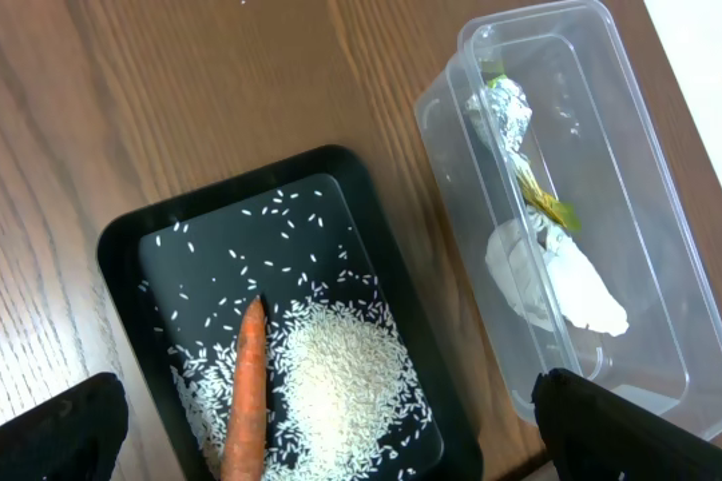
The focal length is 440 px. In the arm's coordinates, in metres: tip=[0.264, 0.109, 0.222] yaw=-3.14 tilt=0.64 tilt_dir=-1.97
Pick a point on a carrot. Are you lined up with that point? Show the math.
Carrot: at (242, 460)
Spot straight below the gripper: (237, 324)
Gap right in the picture ≈ 0.005 m
Gap up in the picture ≈ -0.086 m
Picture right, in the arm's axes = (cos(yaw), sin(yaw)) = (cos(-3.14), sin(-3.14)) = (-1.000, -0.002)
Picture up, in the arm's axes = (-sin(yaw), cos(yaw)) = (0.002, -1.000)
Move = gap right * picture right + gap up * picture up = 0.005 * (-1.000, -0.002) + (-0.086) * (0.002, -1.000) = (-0.005, 0.086) m
Goal = tip + move = (0.264, 0.109) + (-0.005, 0.086) = (0.259, 0.195) m
Distance to move = sqrt((-0.005)^2 + 0.086^2) = 0.086 m
Lined up (within 0.02 m)? 0.086 >= 0.02, so no
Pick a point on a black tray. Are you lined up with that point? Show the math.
Black tray: at (193, 269)
Spot straight below the gripper: (237, 324)
Gap right in the picture ≈ -0.032 m
Gap up in the picture ≈ 0.039 m
Picture right, in the arm's axes = (cos(yaw), sin(yaw)) = (cos(-3.14), sin(-3.14)) = (-1.000, -0.002)
Picture up, in the arm's axes = (-sin(yaw), cos(yaw)) = (0.002, -1.000)
Move = gap right * picture right + gap up * picture up = -0.032 * (-1.000, -0.002) + 0.039 * (0.002, -1.000) = (0.032, -0.039) m
Goal = tip + move = (0.264, 0.109) + (0.032, -0.039) = (0.296, 0.070) m
Distance to move = sqrt(0.032^2 + (-0.039)^2) = 0.050 m
Lined up (within 0.02 m)? 0.050 >= 0.02, so no
